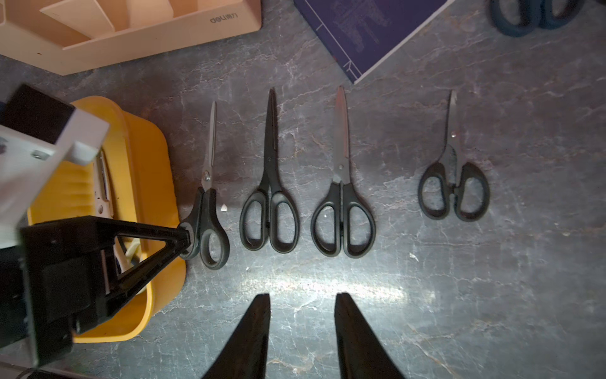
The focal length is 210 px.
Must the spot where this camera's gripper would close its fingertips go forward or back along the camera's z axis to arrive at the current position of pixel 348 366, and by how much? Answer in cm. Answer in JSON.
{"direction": "back", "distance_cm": 2.6}

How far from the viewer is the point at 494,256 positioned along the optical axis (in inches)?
7.93

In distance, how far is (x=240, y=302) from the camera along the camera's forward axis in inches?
10.33

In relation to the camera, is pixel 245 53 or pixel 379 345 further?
pixel 245 53

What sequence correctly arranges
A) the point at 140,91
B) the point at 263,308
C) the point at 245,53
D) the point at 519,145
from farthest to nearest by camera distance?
the point at 140,91 > the point at 245,53 > the point at 519,145 > the point at 263,308

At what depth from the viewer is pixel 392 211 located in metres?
0.222

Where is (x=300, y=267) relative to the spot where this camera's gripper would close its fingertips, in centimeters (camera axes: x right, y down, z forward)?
(0.1, 3.5, 15.0)

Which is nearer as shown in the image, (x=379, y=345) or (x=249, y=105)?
(x=379, y=345)

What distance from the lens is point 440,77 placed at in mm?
210

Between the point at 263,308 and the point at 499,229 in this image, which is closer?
the point at 263,308

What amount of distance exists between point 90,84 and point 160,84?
0.420ft

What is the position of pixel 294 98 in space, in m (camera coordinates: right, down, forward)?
(-0.005, -0.095, 0.244)

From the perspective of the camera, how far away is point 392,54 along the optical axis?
21.9 cm

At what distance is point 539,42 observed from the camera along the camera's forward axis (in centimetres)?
19.1

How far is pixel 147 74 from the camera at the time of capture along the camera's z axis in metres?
0.290

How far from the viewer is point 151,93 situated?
0.289 meters

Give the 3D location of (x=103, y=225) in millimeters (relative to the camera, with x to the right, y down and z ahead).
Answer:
(-128, 23, 139)

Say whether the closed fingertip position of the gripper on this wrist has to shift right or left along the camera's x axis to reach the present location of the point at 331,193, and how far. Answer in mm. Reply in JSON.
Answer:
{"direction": "right", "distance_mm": 34}

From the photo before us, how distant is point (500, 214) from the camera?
20.0 centimetres

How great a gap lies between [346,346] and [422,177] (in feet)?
0.603

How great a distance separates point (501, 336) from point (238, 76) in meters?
0.375

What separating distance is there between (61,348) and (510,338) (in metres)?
0.338

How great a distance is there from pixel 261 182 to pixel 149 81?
0.689ft

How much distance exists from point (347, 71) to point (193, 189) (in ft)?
0.745

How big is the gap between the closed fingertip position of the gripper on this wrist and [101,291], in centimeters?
12.8

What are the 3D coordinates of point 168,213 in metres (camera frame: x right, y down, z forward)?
(-0.160, 0.030, 0.260)

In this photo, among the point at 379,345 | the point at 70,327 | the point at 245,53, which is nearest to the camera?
the point at 379,345
